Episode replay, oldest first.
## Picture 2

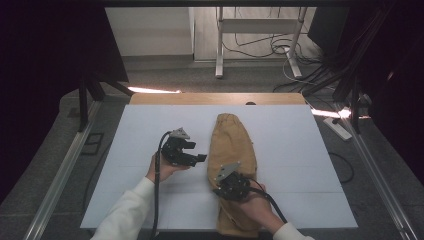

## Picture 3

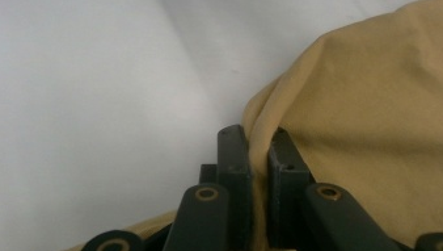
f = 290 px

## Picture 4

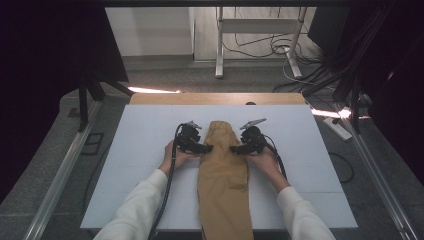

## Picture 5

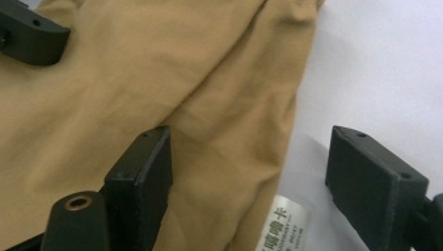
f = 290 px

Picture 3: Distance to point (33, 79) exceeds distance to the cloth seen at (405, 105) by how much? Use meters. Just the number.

0.034

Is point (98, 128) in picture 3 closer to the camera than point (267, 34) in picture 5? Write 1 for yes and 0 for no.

0

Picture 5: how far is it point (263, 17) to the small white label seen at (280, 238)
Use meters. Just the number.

0.080

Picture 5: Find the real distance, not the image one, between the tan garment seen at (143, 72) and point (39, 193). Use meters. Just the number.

0.052

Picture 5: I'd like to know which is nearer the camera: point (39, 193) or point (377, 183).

point (377, 183)

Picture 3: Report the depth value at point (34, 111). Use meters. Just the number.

0.133

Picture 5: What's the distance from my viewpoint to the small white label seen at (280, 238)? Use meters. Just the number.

0.100

